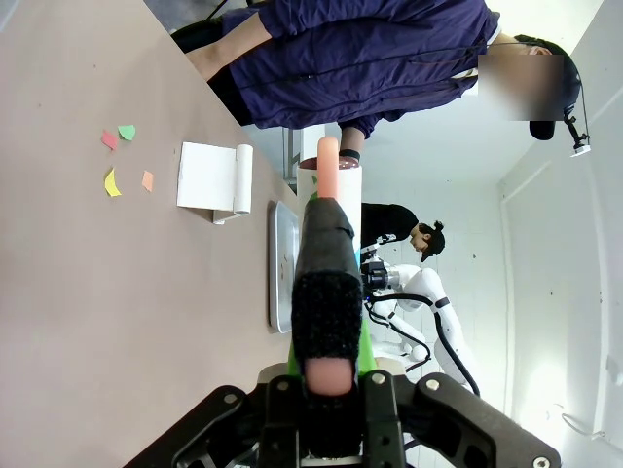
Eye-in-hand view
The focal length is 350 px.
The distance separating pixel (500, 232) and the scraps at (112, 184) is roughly 445.4 cm.
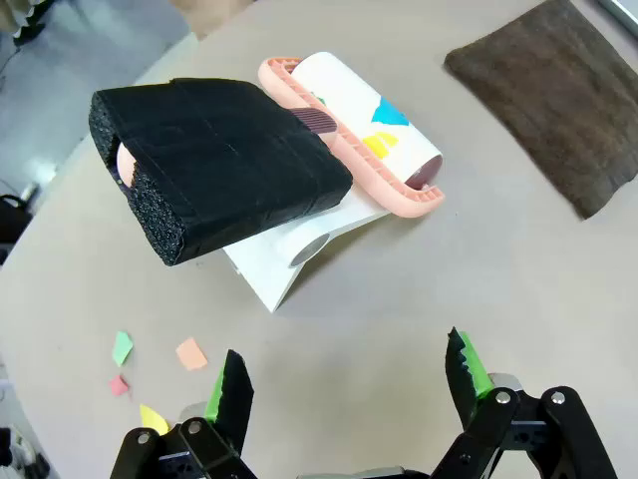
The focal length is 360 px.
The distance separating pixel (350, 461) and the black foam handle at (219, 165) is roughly 21.1 cm.
